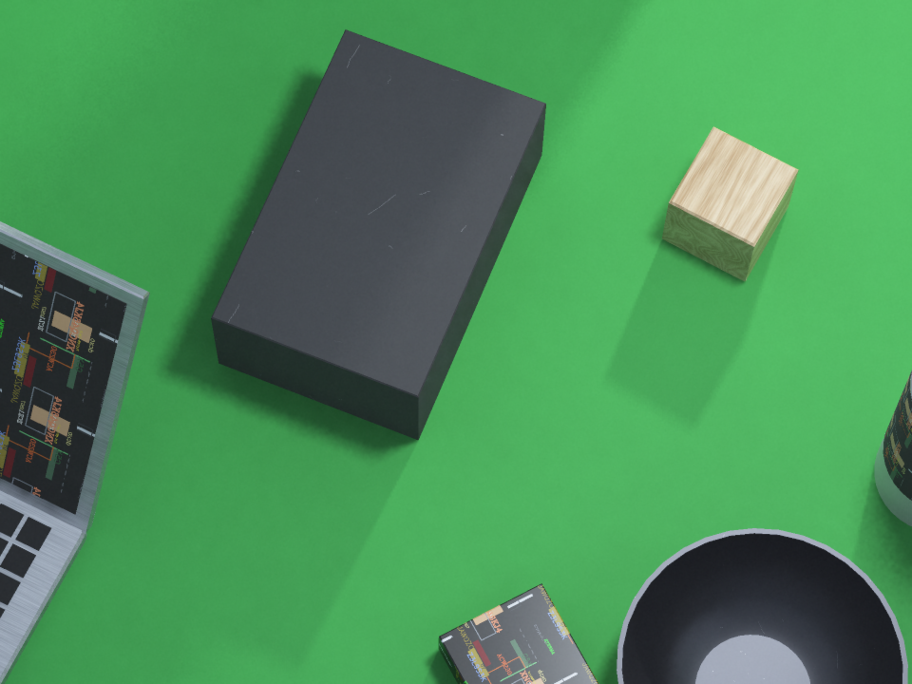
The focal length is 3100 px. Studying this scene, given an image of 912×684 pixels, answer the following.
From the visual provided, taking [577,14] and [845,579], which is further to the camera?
[577,14]

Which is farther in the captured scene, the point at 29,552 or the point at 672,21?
the point at 672,21

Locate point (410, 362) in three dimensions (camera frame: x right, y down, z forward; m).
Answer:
(-0.027, 0.012, 1.842)

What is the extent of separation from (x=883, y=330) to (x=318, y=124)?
0.375 metres

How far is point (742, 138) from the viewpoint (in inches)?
78.05

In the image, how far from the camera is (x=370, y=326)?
6.068 ft

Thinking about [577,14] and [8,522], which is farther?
[577,14]

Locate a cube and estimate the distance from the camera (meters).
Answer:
(729,203), 1.901 meters

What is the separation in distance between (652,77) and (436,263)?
22.8cm

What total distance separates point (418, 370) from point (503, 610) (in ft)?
0.495

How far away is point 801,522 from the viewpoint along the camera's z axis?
1890mm

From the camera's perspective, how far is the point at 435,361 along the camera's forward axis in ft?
6.065

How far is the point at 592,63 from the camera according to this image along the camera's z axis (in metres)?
2.001

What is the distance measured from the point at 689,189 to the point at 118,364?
1.220ft

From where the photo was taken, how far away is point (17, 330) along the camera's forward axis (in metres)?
1.806

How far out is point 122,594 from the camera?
1.869 m

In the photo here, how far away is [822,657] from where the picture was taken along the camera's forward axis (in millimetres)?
1853

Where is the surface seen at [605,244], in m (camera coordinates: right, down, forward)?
(0.094, -0.061, 1.955)
